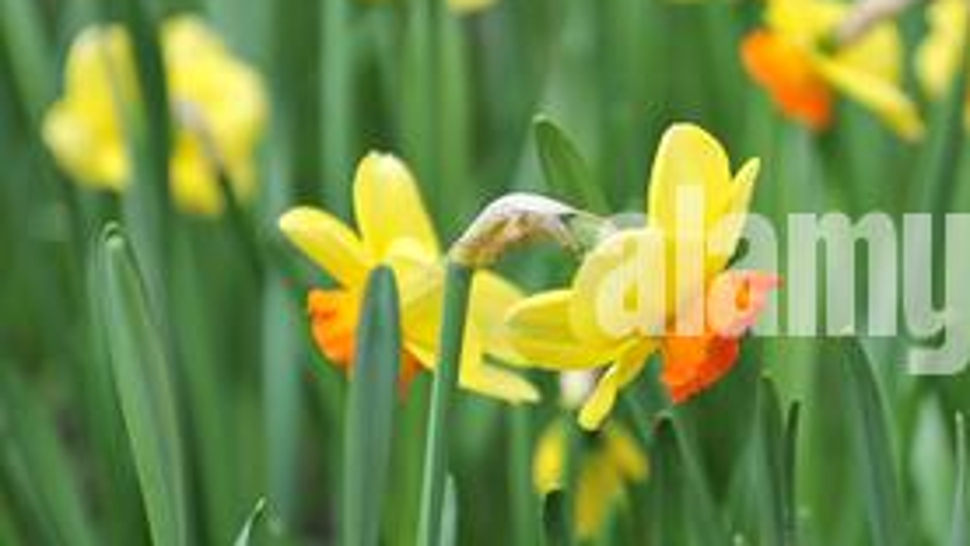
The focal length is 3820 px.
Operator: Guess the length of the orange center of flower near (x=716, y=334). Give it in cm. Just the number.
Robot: 3.5
